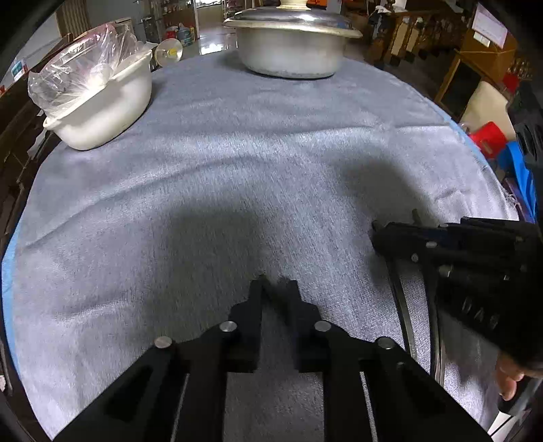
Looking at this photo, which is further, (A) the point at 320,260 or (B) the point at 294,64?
(B) the point at 294,64

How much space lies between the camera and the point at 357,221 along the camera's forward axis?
0.490 ft

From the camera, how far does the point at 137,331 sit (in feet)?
0.361

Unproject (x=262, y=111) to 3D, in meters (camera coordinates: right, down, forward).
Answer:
(-0.010, -0.136, 0.204)

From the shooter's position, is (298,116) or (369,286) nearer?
(369,286)

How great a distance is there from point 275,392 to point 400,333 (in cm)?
9.3

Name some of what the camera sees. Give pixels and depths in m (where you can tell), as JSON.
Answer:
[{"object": "clear bag", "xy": [85, 57]}, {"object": "white bowl", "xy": [101, 101]}, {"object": "metal pot", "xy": [292, 50]}, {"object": "counter", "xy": [6, 271]}, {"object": "grey cloth", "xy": [237, 152], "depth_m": 0.175}]

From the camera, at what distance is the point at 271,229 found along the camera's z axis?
0.474 ft

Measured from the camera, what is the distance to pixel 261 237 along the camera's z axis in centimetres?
14.2

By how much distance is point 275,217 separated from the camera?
14.9 centimetres

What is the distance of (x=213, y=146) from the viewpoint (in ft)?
0.585

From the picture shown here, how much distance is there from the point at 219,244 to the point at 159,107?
228mm

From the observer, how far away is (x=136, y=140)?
0.187 m

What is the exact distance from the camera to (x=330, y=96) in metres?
0.231

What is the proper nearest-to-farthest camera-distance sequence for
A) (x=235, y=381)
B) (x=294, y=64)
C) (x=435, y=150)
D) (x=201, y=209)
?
(x=235, y=381) → (x=201, y=209) → (x=435, y=150) → (x=294, y=64)

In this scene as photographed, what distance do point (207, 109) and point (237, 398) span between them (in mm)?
276

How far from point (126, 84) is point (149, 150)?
0.320 ft

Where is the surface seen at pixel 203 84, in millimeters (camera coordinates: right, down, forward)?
(-101, -223, 242)
